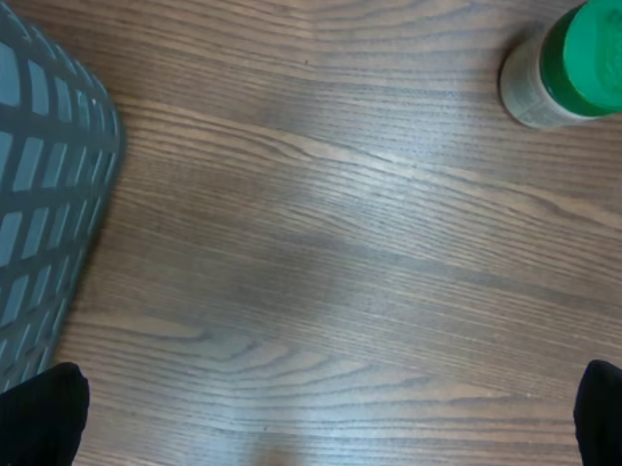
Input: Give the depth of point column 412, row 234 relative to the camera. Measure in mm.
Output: Close to 332 mm.
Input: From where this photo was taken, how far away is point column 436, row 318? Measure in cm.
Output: About 34.0 cm.
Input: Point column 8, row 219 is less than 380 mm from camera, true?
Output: Yes
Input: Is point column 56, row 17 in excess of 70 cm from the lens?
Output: No
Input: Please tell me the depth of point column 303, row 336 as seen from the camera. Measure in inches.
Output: Approximately 13.5 in.
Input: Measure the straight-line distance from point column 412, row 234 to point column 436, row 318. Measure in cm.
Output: Straight line: 7.0 cm.
